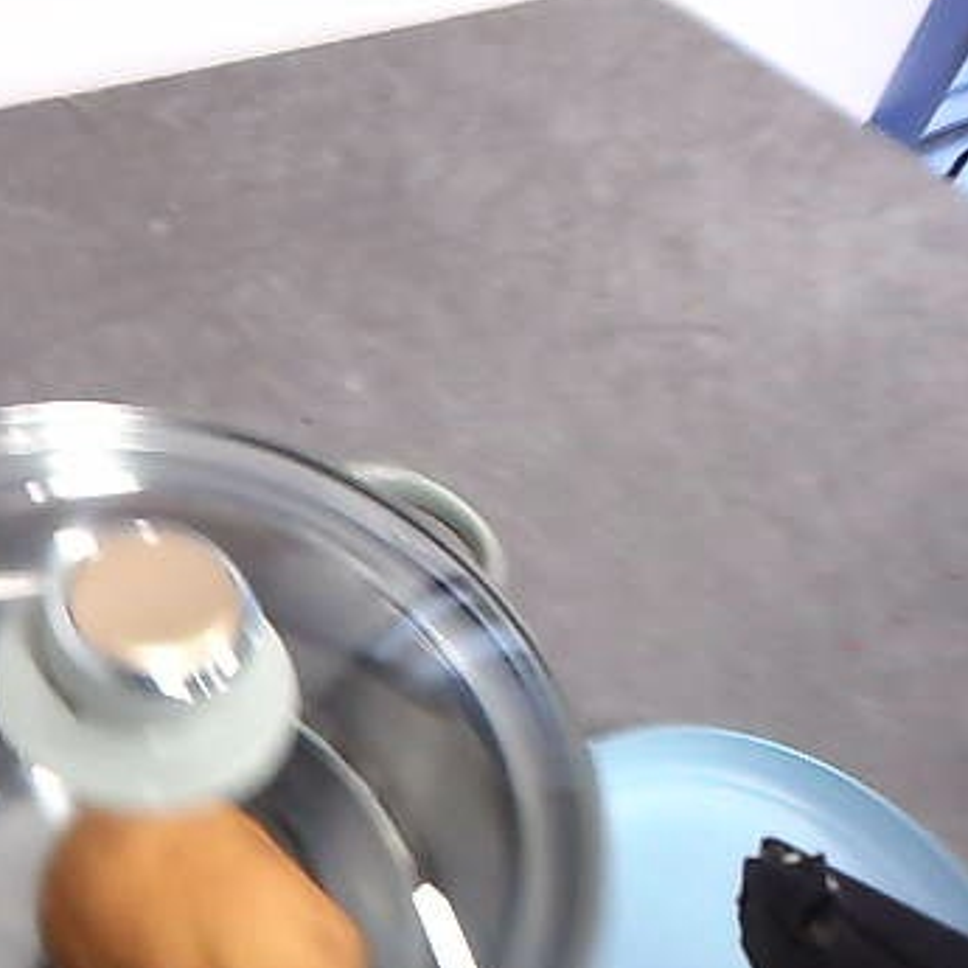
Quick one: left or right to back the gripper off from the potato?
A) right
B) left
A)

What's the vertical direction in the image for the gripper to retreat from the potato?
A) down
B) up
B)

